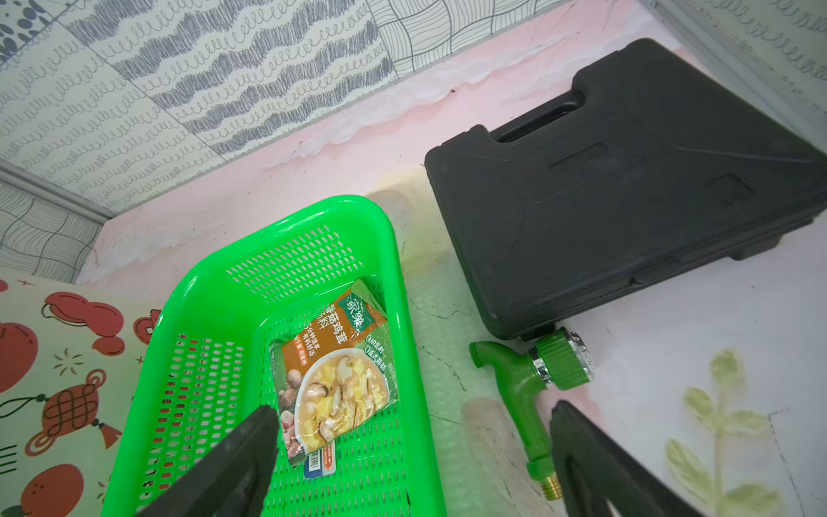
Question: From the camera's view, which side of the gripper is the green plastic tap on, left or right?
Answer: right

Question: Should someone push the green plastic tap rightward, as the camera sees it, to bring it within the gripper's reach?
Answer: no

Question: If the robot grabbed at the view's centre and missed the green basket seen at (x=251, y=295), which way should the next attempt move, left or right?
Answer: left

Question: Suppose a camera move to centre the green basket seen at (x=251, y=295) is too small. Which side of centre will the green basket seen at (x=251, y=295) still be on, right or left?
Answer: left

